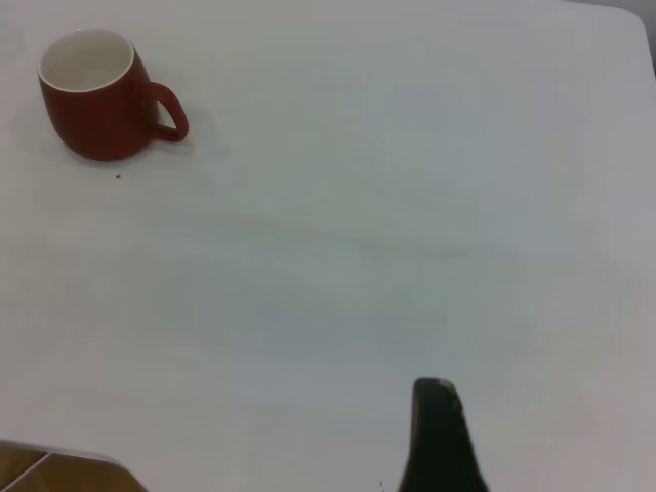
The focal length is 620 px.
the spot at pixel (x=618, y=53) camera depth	67.4 centimetres.
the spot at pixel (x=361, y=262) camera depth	53.5 centimetres.
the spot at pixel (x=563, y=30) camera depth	69.1 centimetres.
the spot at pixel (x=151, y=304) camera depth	51.2 centimetres.
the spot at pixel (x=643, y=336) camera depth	50.5 centimetres.
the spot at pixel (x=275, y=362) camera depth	48.8 centimetres.
